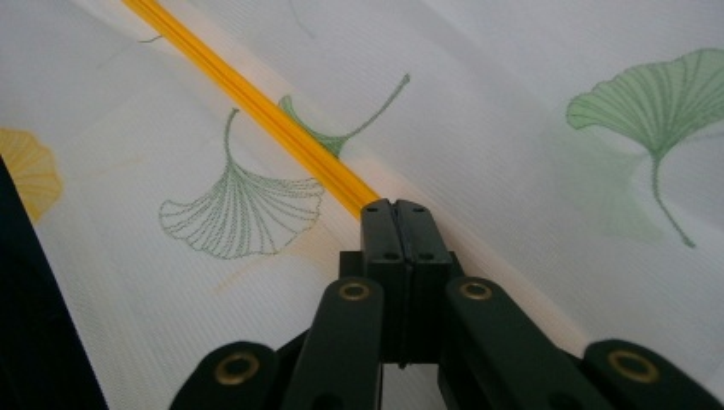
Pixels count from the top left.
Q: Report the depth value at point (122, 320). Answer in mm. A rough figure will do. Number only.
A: 130
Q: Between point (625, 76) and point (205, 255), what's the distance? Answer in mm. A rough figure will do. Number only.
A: 157
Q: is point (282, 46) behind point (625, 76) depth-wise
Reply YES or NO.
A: YES
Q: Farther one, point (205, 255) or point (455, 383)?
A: point (205, 255)
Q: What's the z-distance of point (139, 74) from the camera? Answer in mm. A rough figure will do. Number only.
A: 175
